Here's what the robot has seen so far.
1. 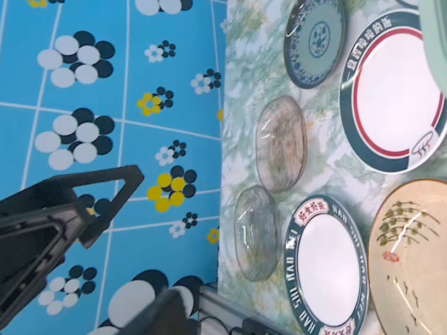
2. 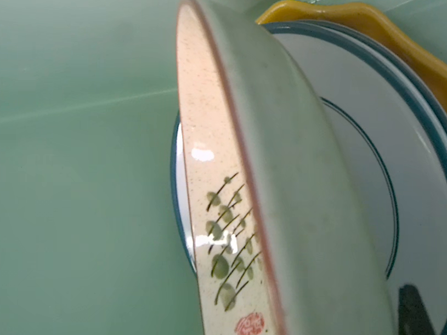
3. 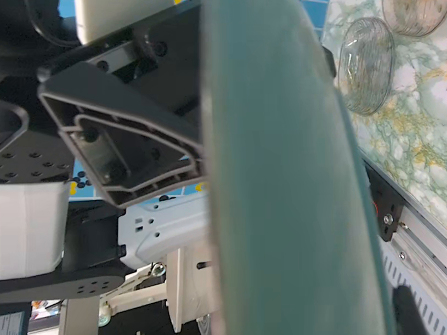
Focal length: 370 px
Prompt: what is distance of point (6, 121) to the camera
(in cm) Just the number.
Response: 31.5

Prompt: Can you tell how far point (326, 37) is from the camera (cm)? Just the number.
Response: 66.7

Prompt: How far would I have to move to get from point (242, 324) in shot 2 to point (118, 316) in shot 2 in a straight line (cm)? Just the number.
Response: 8.9

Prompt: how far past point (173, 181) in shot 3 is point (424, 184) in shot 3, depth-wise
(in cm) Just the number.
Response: 24.2

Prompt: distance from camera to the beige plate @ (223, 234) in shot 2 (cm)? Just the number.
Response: 18.7

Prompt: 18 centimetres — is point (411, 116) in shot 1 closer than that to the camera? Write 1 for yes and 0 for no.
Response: 0

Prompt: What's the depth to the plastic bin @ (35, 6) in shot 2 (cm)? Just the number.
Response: 17.6

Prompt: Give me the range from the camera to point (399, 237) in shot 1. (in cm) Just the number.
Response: 38.9

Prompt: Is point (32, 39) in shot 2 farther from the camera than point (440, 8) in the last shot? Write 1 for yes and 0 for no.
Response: 0

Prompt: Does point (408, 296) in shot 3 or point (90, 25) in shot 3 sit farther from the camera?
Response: point (90, 25) in shot 3

